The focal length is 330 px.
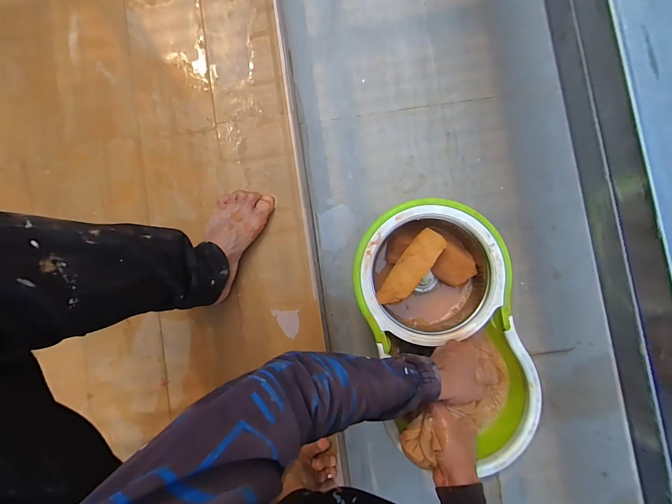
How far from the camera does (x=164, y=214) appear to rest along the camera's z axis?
24.67 inches

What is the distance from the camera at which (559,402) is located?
836 millimetres

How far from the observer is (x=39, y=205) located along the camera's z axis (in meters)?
0.63

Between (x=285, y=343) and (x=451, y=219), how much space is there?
0.36 metres

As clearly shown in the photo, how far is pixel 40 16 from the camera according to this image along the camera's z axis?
0.66m

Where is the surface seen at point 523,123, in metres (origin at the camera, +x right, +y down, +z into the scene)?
(0.429, -0.293, 0.754)

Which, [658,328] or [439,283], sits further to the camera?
[439,283]

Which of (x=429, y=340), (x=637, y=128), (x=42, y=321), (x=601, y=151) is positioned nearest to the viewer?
(x=42, y=321)

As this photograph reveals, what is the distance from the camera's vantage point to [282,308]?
0.61 metres

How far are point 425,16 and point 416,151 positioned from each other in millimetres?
338

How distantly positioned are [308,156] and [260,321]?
398 millimetres

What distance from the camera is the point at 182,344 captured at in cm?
61.7

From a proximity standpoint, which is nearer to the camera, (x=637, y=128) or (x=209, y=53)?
(x=637, y=128)

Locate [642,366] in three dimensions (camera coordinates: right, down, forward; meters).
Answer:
(0.354, 0.133, 0.382)

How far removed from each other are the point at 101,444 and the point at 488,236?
0.56m

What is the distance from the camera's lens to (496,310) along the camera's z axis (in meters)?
0.53

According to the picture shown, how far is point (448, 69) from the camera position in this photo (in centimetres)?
79.5

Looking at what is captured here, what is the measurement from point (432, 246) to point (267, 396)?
36.1 centimetres

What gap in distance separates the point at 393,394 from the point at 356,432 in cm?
46.2

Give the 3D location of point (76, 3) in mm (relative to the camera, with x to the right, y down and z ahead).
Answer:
(-516, -494, 657)

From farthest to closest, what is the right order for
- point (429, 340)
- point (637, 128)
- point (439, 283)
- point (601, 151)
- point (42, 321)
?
point (439, 283) > point (429, 340) > point (601, 151) > point (637, 128) > point (42, 321)

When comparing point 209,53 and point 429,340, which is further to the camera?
point 209,53

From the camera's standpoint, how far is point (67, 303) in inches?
11.66
